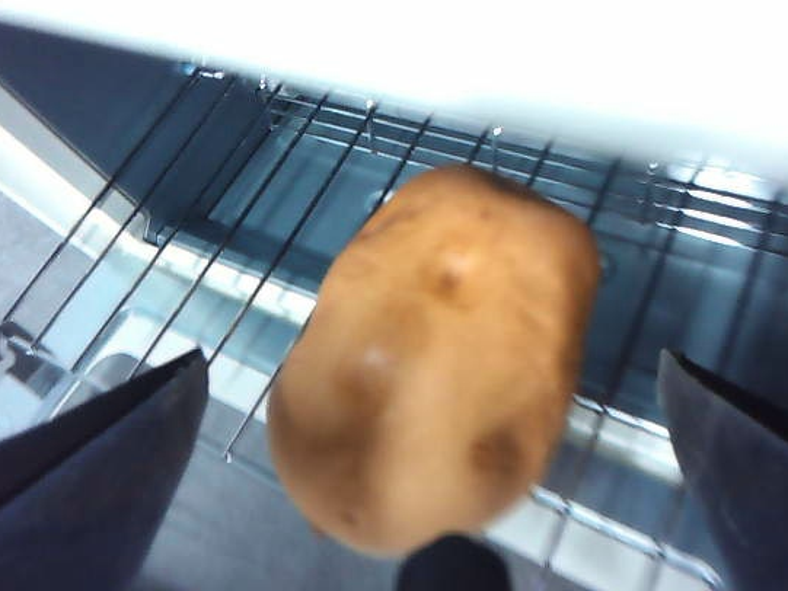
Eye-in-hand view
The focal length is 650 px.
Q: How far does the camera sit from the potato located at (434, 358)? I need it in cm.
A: About 11.7 cm
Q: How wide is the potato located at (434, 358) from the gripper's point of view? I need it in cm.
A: About 5.6 cm
